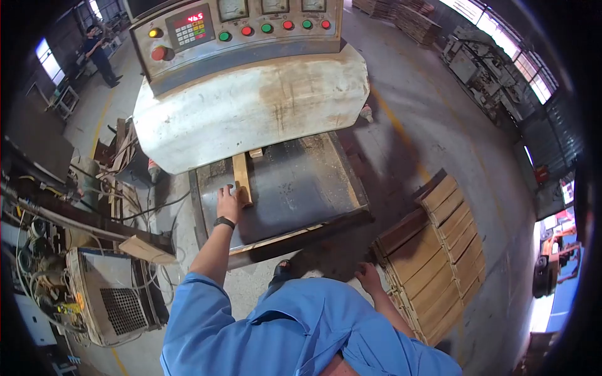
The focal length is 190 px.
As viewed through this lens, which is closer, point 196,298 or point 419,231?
point 196,298

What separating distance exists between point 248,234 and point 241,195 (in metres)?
0.15

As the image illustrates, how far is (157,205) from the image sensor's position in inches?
60.93

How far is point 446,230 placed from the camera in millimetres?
1197

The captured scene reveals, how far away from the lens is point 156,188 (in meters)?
1.57

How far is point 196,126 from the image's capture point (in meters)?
0.45

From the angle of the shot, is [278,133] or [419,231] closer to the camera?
[278,133]

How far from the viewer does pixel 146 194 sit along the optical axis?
1561 mm

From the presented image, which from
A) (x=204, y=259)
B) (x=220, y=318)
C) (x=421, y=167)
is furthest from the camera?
(x=421, y=167)

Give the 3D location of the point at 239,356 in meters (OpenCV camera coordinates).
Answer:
(-0.067, 0.192, 0.168)

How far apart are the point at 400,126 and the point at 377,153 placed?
1.860 ft

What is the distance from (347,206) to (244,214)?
40.7 centimetres

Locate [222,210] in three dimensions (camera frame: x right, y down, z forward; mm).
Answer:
(-232, 40, 583)

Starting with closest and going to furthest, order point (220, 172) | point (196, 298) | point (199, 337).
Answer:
point (199, 337) < point (196, 298) < point (220, 172)

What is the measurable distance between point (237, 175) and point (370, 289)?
62.7cm

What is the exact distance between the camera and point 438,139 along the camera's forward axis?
79.30 inches

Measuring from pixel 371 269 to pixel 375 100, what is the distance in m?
2.02

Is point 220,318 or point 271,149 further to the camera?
point 271,149

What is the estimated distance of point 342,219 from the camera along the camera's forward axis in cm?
74.8

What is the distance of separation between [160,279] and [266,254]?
145.8 centimetres

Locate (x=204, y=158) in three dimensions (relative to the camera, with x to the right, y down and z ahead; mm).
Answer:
(-314, -136, 605)

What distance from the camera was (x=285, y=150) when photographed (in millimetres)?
807

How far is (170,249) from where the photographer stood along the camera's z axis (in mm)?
1422
